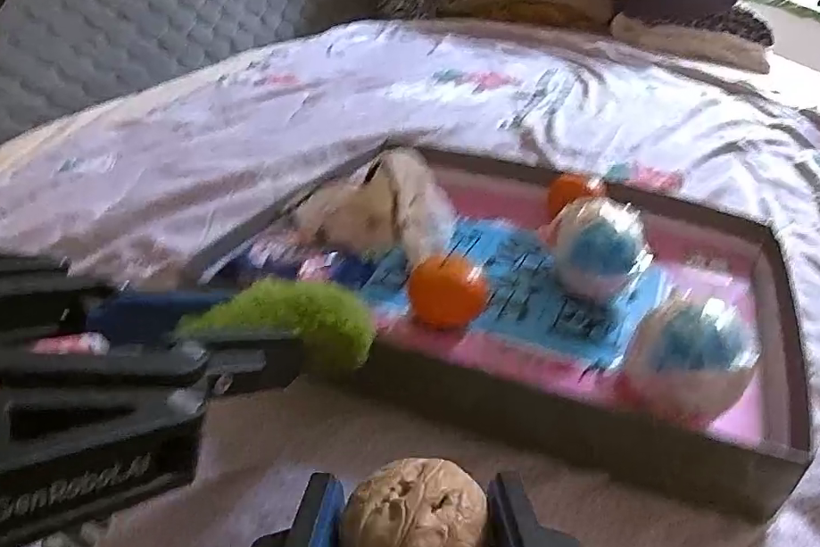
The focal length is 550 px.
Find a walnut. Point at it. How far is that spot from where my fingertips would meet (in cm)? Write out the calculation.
Where the fingertips would meet: pixel (423, 498), depth ≈ 12.9 cm
Walnut: pixel (416, 523), depth ≈ 10.0 cm
Forward = object depth − fingertip depth = 10.0 − 12.9 = -2.9 cm
Right of the fingertips ≈ -0.2 cm
Down from the fingertips ≈ -0.3 cm
Distance = √(forward² + right² + down²) = √((-2.9)² + (-0.2)² + (-0.3)²) = 2.9 cm
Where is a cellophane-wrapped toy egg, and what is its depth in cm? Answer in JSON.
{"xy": [693, 353], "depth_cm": 17.0}
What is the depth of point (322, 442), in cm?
21.1
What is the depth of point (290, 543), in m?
0.09
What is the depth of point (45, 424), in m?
0.08
